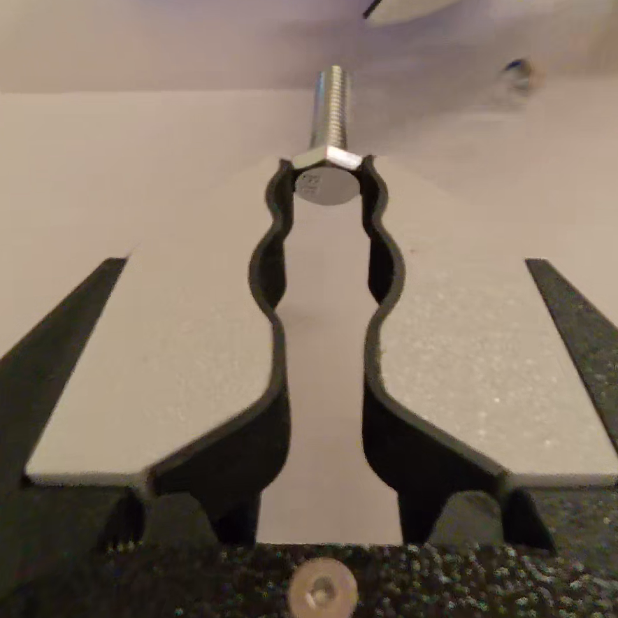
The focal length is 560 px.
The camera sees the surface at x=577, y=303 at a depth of 3.5 in.
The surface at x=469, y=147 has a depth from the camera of 9.5 in.
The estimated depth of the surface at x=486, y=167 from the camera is 9.2 in.
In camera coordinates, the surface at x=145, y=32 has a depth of 13.5 in.
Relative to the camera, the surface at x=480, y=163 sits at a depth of 9.3 in.
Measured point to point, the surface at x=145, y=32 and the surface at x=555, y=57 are 9.9 in apart.
